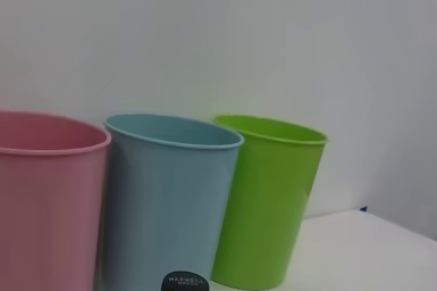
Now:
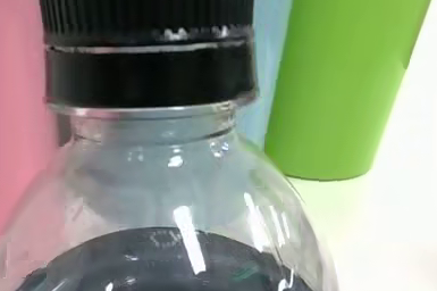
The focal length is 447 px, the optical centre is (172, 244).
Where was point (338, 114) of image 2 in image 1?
[261, 251]
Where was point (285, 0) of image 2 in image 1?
[226, 201]
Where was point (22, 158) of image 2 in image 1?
[84, 282]
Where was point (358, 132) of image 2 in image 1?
[273, 262]
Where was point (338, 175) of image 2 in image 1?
[263, 287]
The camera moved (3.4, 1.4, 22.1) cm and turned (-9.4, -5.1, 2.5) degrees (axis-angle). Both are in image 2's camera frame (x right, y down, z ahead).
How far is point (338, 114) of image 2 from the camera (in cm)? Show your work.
In image 1: (261, 251)
Lens distortion: small
Without the rotation = (261, 251) rotated by (9.4, 5.1, -2.5) degrees = (303, 172)
Disparity in y = 172 - 114 = 58 px
Pixels from centre = 172 - 244 = -72 px
Depth = (focal length * move down - pixels from centre * move ahead) / disparity = (447 * 1.4 - (-72) * 22.1) / 58 = (625.8 - (-1591.2)) / 58 = 2217 / 58 = 38.2 cm
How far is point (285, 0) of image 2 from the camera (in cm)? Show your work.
In image 1: (226, 201)
Lens distortion: small
Without the rotation = (226, 201) rotated by (9.4, 5.1, -2.5) degrees = (266, 120)
Disparity in y = 120 - 0 = 120 px
Pixels from centre = 120 - 244 = -124 px
Depth = (focal length * move down - pixels from centre * move ahead) / disparity = (447 * 1.4 - (-124) * 22.1) / 120 = (625.8 - (-2740.4)) / 120 = 3366.2 / 120 = 28.1 cm
